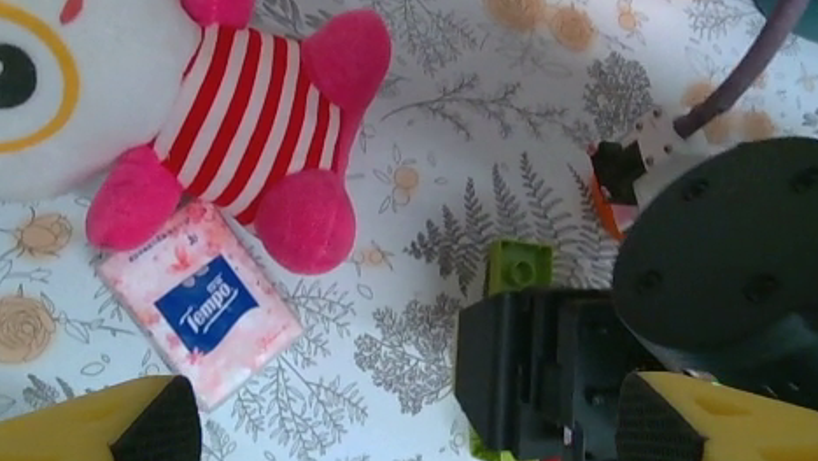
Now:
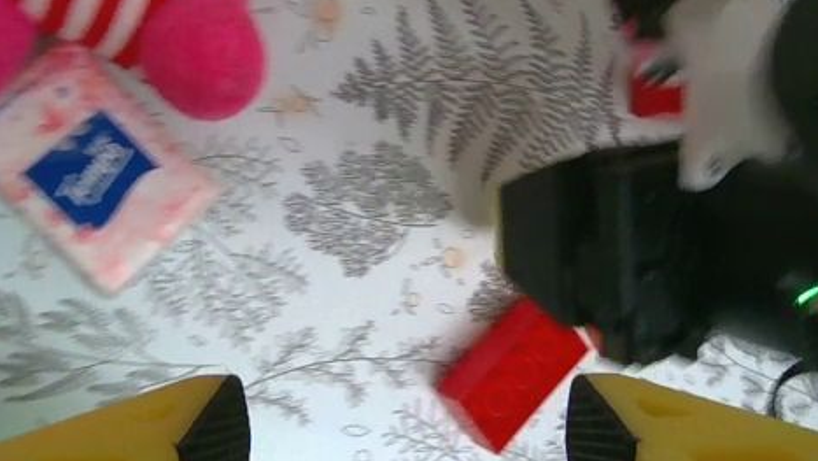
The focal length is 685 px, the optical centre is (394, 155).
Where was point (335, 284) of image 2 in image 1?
[391, 418]
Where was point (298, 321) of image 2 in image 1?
[356, 448]
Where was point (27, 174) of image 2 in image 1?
[157, 303]
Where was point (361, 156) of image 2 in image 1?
[424, 306]
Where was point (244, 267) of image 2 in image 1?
[315, 395]
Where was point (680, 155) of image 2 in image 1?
moved
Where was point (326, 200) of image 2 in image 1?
[391, 342]
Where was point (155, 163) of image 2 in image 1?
[255, 303]
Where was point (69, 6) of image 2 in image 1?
[211, 179]
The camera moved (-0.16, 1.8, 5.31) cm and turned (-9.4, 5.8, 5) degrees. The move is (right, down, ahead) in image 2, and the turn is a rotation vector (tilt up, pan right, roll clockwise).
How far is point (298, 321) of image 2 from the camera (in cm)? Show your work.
Match in image 1: (356, 448)
Lens distortion: small
Without the rotation = (356, 448) rotated by (9.4, -5.8, -5) degrees = (310, 330)
Disparity in x = 310 - 298 = 12 px
Pixels from centre = 310 - 394 = -84 px
Depth = (focal length * move right - pixels from centre * move ahead) / disparity = (685 * (-0.16) - (-84) * 5.31) / 12 = (-109.6 - (-446.04)) / 12 = 336.44 / 12 = 28.0 cm
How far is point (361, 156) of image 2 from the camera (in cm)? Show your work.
Match in image 1: (424, 306)
Lens distortion: small
Without the rotation = (424, 306) rotated by (9.4, -5.8, -5) degrees = (363, 191)
Disparity in y = 191 - 156 = 35 px
Pixels from centre = 191 - 155 = 36 px
Depth = (focal length * move down - pixels from centre * move ahead) / disparity = (685 * 1.8 - 36 * 5.31) / 35 = (1233 - 191.16) / 35 = 1041.84 / 35 = 29.8 cm
